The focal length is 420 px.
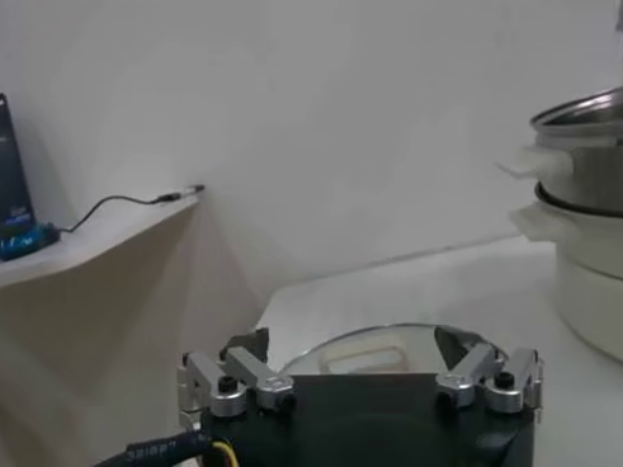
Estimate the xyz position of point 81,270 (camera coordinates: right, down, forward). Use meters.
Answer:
(-0.469, 0.077, 0.868)

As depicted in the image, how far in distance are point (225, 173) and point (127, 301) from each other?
353 mm

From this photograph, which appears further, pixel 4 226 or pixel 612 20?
pixel 4 226

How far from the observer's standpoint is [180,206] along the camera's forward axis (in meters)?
0.703

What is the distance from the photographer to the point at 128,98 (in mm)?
754

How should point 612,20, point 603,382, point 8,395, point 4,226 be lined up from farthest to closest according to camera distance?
point 8,395 → point 4,226 → point 612,20 → point 603,382

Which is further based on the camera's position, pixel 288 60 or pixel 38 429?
pixel 38 429

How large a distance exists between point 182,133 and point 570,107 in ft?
1.979

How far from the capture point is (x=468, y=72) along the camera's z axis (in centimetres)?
66.1

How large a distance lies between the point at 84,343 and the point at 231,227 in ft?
1.458

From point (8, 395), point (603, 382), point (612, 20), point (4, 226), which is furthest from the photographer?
point (8, 395)

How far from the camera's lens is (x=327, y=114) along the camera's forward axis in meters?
0.713

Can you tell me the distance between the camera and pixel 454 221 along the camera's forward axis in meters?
0.733

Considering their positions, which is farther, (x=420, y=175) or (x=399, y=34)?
(x=420, y=175)

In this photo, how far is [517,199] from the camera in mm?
706

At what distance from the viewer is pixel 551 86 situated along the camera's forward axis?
0.649 m

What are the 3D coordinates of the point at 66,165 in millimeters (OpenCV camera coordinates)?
(-464, -128, 810)

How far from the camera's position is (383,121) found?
0.702 meters

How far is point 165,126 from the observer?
29.89 inches

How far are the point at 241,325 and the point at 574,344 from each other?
24.04 inches

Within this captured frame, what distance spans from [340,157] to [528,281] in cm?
35.8

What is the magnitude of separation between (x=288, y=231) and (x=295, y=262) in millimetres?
61

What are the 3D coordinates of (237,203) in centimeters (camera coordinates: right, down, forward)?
(-13.5, -5.5, 78.2)
